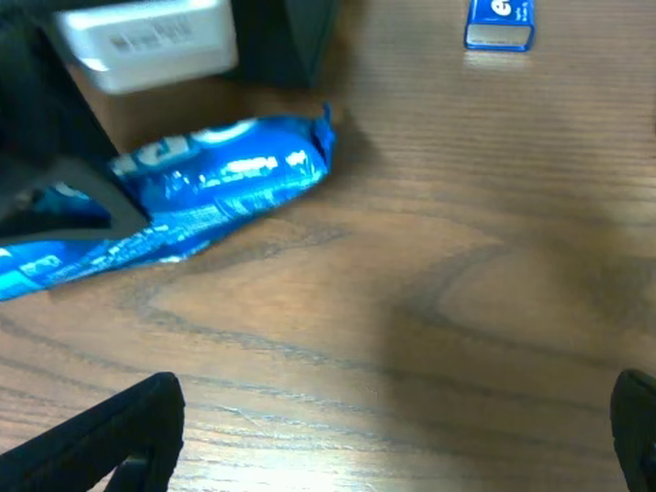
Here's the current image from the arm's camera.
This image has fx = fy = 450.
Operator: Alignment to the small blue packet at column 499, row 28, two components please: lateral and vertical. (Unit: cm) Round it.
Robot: 6 centimetres to the right; 8 centimetres up.
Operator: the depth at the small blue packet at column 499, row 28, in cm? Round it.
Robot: 25 centimetres.
